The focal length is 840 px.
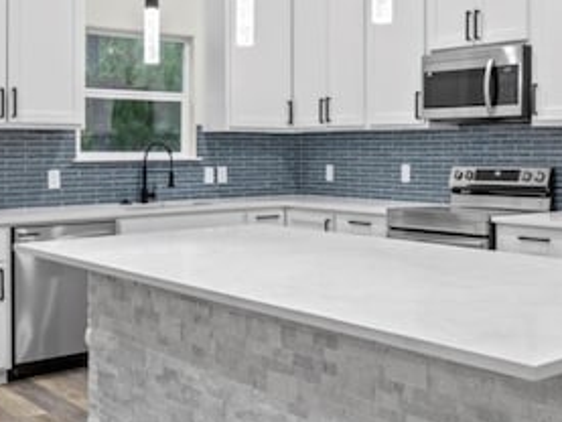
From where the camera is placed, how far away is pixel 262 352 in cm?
260

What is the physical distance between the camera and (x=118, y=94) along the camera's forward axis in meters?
5.55

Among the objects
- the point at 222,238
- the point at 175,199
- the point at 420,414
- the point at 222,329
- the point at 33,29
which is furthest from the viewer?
the point at 175,199

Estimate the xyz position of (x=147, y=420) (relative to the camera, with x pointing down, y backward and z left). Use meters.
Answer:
(0.75, -3.17, 0.48)

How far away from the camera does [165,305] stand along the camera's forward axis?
120 inches

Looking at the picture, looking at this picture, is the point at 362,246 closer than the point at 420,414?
No

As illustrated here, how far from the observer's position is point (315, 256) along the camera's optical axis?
112 inches

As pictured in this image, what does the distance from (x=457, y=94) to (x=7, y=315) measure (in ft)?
8.80

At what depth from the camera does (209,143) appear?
589cm

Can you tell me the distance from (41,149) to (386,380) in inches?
137

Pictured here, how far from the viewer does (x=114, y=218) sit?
190 inches

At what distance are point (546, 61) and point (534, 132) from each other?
0.59 m

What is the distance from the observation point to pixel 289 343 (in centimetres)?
249

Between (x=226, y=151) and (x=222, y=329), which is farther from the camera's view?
(x=226, y=151)

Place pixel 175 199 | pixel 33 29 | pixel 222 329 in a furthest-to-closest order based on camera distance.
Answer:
pixel 175 199 > pixel 33 29 > pixel 222 329

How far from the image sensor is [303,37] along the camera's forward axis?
18.9ft

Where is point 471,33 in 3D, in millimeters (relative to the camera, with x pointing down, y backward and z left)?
(-994, -4616, -1069)

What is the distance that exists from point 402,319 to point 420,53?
11.0 feet

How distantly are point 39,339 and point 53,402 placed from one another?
52 cm

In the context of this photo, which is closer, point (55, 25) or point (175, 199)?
point (55, 25)

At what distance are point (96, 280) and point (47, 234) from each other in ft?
4.12

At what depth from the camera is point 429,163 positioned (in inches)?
214

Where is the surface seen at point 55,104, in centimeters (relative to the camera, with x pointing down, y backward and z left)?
(-61, -481, 127)
